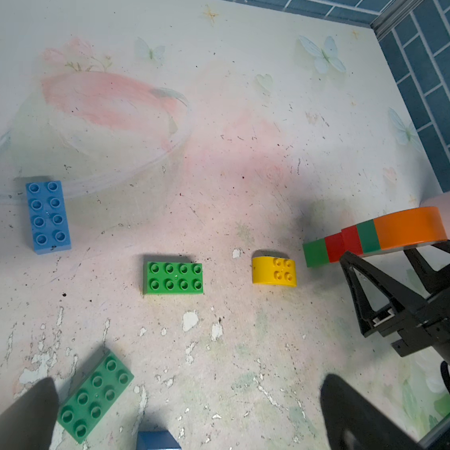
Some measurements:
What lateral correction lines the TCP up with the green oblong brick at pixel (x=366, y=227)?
right by 192 millimetres
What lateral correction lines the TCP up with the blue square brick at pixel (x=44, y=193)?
left by 141 millimetres
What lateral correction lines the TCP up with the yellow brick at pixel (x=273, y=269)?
right by 106 millimetres
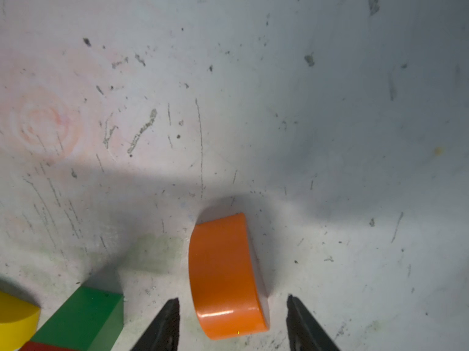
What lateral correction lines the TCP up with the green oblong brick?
left by 87 millimetres
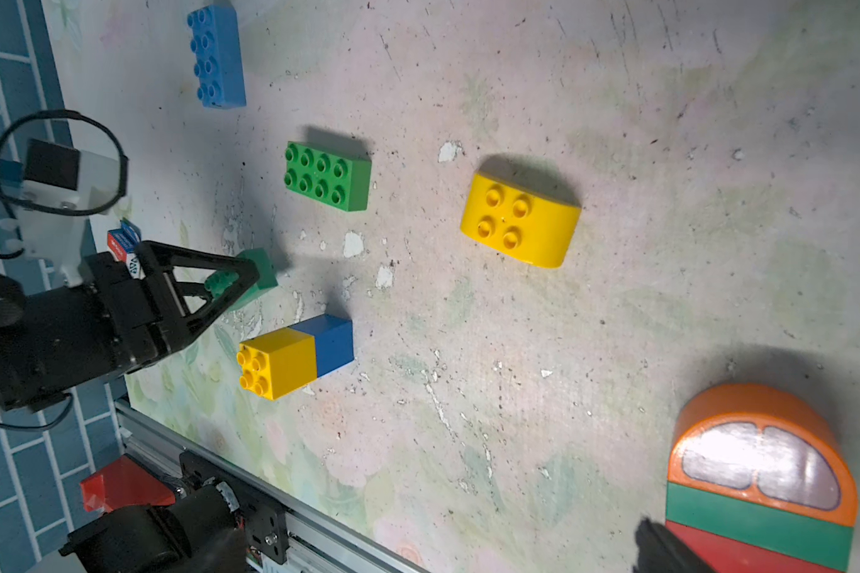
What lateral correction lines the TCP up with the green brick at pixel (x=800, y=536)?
right by 150 millimetres
